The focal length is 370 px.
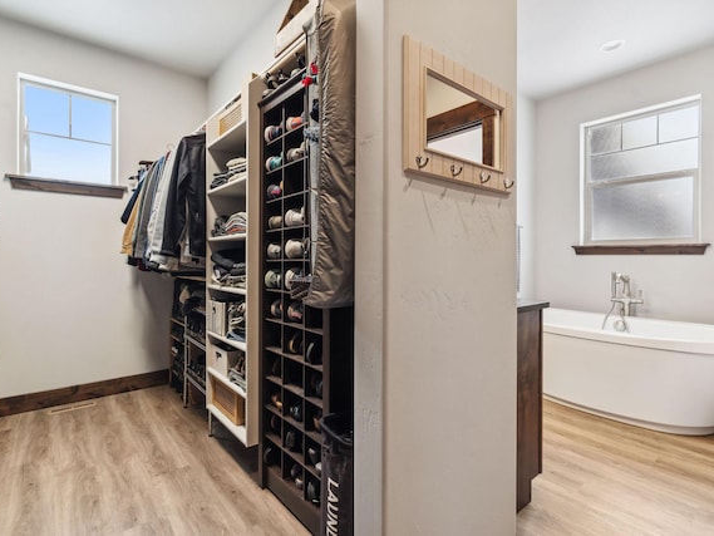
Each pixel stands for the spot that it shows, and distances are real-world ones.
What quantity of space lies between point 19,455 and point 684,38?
202 inches

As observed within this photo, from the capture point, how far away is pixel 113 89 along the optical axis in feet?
10.1

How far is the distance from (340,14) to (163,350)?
316cm

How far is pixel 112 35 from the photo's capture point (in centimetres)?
286

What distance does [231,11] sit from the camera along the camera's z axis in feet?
8.53

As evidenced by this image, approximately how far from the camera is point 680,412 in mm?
2182

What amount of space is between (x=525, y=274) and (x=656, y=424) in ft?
5.91

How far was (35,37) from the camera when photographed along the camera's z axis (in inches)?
110

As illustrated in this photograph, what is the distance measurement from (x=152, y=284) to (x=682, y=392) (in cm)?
395

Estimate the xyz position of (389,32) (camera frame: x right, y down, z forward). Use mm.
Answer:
(84, -593, 928)

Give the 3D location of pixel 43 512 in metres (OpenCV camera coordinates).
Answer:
(-1.33, 1.04, 1.64)

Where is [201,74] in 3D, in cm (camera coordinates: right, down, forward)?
(-141, -176, 344)

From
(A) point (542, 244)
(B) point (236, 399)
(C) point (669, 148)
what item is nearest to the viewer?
(B) point (236, 399)

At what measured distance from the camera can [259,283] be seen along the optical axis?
176cm

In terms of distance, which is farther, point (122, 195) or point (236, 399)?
point (122, 195)

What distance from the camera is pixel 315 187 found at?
3.63 feet

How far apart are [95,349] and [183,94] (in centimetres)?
230

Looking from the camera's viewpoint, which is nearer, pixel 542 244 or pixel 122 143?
pixel 122 143

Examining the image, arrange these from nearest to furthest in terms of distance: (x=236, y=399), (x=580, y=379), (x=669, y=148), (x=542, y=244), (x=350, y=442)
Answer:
(x=350, y=442), (x=236, y=399), (x=580, y=379), (x=669, y=148), (x=542, y=244)

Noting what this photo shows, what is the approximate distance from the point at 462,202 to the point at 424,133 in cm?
26

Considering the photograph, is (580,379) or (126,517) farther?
(580,379)

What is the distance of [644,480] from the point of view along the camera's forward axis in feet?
5.83

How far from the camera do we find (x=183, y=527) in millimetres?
1517
